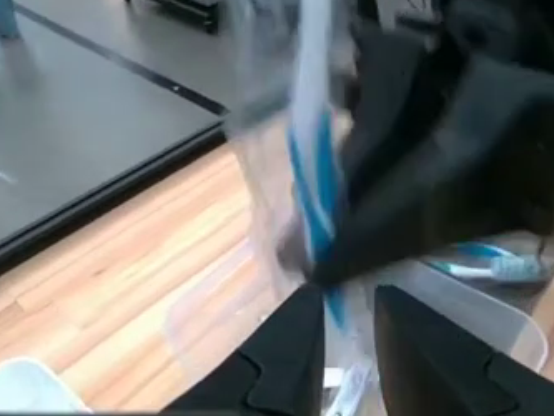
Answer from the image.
[INFO] larger camera distance the surface at (489,388) or the surface at (80,172): surface at (80,172)
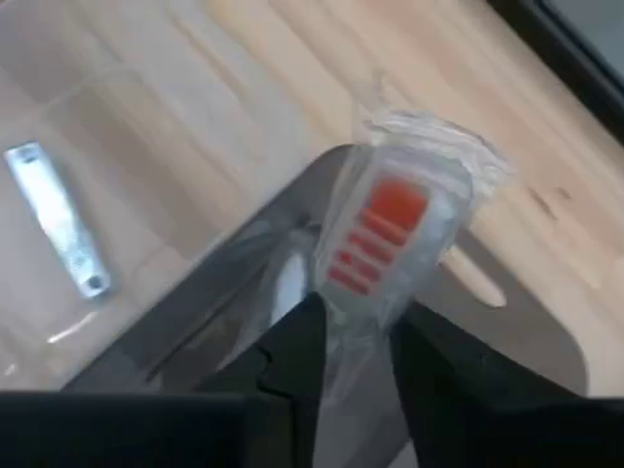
[INFO] larger camera distance the surface at (157,291) or the surface at (436,108): surface at (436,108)
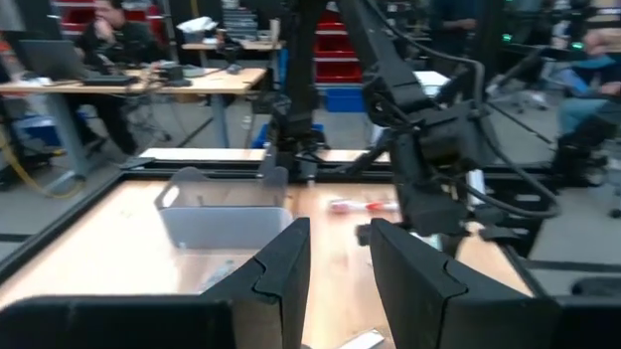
[INFO] larger camera distance the surface at (474,334) or the surface at (601,196): surface at (601,196)
